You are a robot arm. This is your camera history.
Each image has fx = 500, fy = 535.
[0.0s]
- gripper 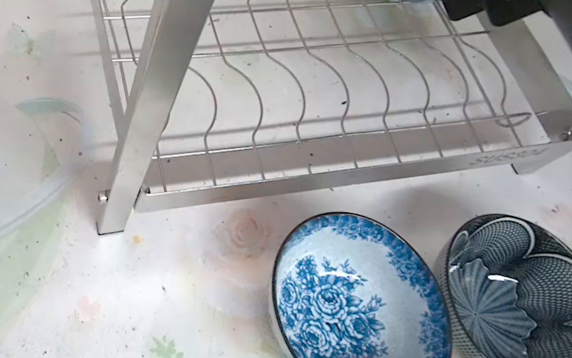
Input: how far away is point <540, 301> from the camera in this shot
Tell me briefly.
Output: 45.6cm, roughly.
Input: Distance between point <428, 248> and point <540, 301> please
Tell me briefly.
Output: Somewhere around 7.5cm.
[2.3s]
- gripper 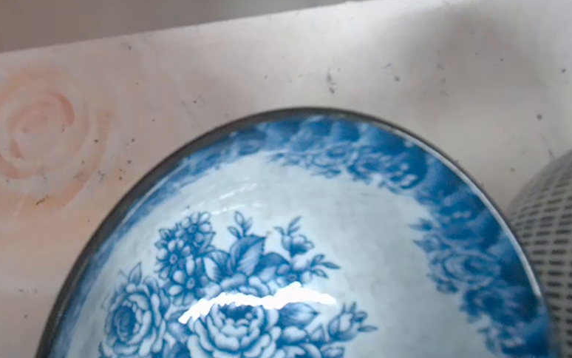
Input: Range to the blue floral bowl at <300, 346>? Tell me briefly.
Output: The camera is 15.5cm from the blue floral bowl at <300, 346>.
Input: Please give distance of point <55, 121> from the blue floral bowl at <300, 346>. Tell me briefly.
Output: They're about 9.3cm apart.
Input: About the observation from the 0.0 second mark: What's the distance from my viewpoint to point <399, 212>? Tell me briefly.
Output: I'd estimate 47.7cm.
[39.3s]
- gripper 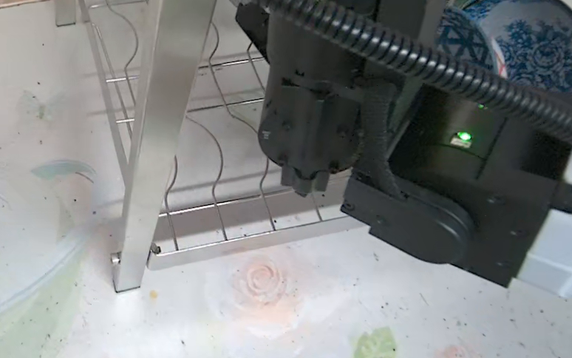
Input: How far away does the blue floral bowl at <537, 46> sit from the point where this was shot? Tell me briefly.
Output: It's 49.7cm away.
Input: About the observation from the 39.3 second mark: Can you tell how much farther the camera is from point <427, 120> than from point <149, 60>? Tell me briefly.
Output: 7.9cm more distance.
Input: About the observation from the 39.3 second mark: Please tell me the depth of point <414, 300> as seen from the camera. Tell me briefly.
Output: Estimated at 45.2cm.
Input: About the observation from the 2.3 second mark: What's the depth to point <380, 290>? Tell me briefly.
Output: It's roughly 15.2cm from the lens.
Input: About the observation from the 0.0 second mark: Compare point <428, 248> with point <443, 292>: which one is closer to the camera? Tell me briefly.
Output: Looks like point <443, 292>.
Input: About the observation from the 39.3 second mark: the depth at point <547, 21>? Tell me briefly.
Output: Point <547, 21> sits about 47.6cm away.
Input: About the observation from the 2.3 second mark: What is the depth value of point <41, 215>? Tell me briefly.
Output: Roughly 12.5cm.
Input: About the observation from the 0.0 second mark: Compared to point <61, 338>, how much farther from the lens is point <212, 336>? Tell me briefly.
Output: Around 5.0cm deeper.
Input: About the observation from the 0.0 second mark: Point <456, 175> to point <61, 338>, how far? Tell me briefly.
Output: Roughly 36.9cm.
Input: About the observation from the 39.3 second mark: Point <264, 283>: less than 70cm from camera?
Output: Yes.
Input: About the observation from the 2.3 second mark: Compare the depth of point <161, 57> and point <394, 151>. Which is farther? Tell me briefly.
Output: Farther: point <161, 57>
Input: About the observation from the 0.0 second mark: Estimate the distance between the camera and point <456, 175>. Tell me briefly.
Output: 51.8cm from the camera.
